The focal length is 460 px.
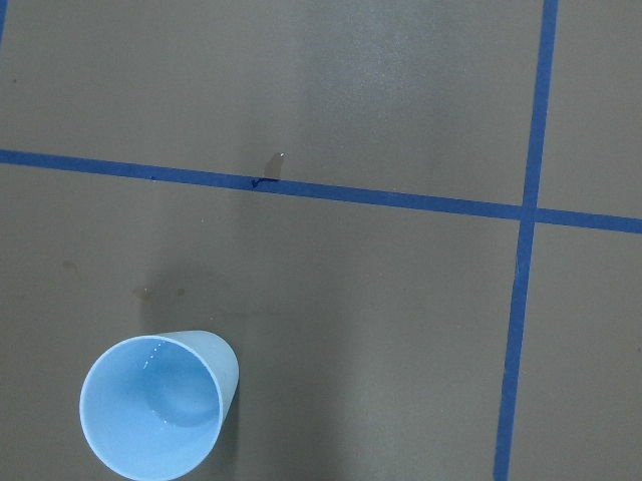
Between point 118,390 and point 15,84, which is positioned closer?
point 118,390

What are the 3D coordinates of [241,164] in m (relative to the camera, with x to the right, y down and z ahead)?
(-0.057, -0.053, 0.330)

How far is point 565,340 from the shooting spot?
1.037ft

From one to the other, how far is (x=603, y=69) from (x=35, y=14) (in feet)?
1.349

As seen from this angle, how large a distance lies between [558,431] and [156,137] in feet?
1.139

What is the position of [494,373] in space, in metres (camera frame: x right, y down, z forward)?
(0.119, 0.092, 0.317)

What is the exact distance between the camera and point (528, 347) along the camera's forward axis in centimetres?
31.7

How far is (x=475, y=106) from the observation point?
1.060 ft

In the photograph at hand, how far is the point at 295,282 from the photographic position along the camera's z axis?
0.325 meters

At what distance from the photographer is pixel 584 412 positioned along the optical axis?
314mm

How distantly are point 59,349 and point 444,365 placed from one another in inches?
10.77

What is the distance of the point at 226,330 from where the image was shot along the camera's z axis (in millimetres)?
327

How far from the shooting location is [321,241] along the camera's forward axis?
32.5cm

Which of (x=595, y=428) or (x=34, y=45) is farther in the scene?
(x=34, y=45)

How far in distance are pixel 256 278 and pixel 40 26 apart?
24.6cm

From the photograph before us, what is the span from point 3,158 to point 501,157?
14.13 inches

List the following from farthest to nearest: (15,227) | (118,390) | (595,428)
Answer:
(15,227) > (595,428) > (118,390)

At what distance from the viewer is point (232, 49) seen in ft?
1.091

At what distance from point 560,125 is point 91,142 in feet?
1.092

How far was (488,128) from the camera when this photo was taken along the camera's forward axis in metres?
0.322

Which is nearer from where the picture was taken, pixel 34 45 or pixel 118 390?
pixel 118 390

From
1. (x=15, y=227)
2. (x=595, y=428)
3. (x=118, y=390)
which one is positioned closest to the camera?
(x=118, y=390)

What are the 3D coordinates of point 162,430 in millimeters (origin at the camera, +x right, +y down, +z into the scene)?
(-102, 123, 296)
